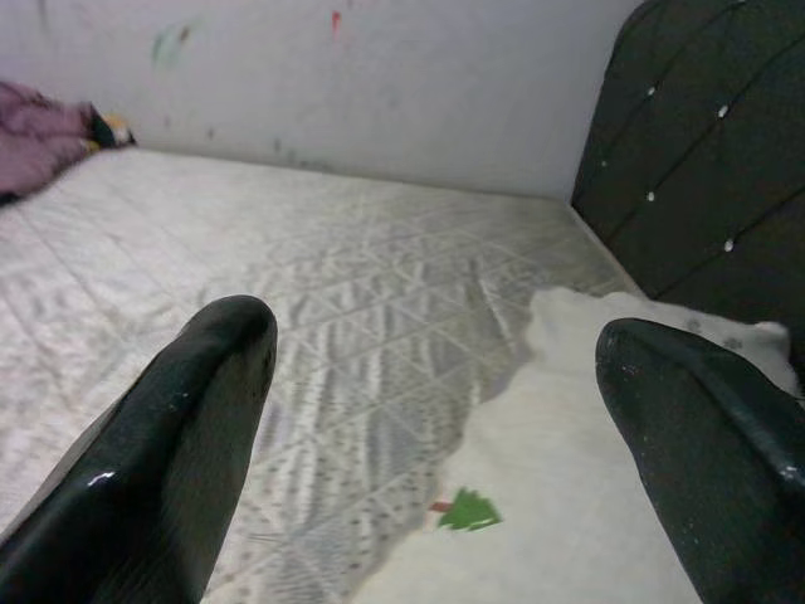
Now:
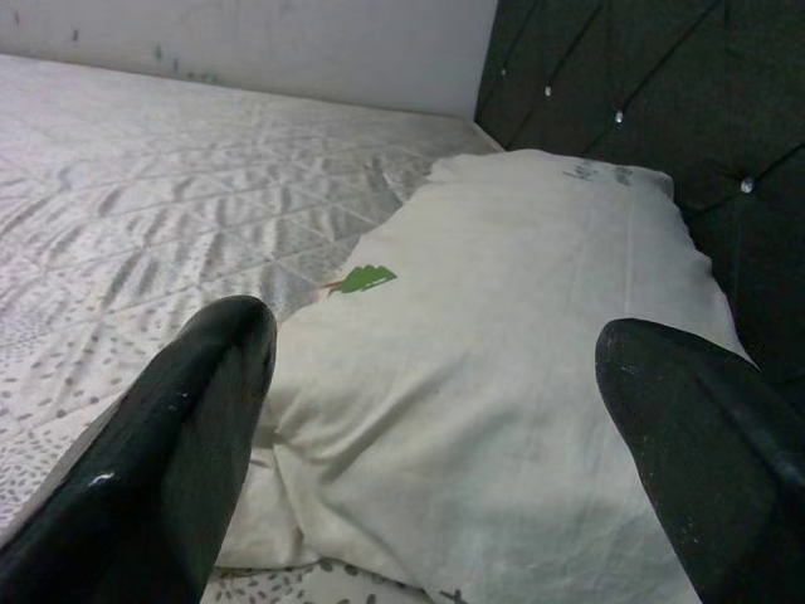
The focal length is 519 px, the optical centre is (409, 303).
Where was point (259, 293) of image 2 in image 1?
[366, 449]
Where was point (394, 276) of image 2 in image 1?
[499, 518]
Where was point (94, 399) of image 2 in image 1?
[230, 579]
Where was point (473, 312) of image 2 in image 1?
[574, 586]
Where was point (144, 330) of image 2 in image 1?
[268, 493]
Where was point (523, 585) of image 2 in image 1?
out of view
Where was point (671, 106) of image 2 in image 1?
[788, 254]
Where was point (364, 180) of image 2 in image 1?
[462, 293]
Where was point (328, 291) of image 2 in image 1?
[437, 518]
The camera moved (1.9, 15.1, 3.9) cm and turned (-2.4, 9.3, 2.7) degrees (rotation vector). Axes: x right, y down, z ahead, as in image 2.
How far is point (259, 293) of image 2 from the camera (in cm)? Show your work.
Match in image 1: (366, 449)
Lens distortion: small
Corrected for the turn = (366, 449) rotated by (2.4, -9.3, -2.7) degrees = (287, 433)
Shift in y = 433 - 293 = 140 px
Pixels from centre = 433 - 303 = 130 px
Depth = (focal length · move down - pixels from centre · move ahead) / shift = (519 · 15.1 - 130 · 3.9) / 140 = (7836.9 - 507) / 140 = 7329.9 / 140 = 52.4 cm
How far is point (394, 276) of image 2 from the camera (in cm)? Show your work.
Match in image 1: (499, 518)
Lens distortion: small
Corrected for the turn = (499, 518) rotated by (2.4, -9.3, -2.7) degrees = (422, 487)
Shift in y = 487 - 276 = 211 px
Pixels from centre = 487 - 303 = 184 px
Depth = (focal length · move down - pixels from centre · move ahead) / shift = (519 · 15.1 - 184 · 3.9) / 211 = (7836.9 - 717.6) / 211 = 7119.3 / 211 = 33.7 cm
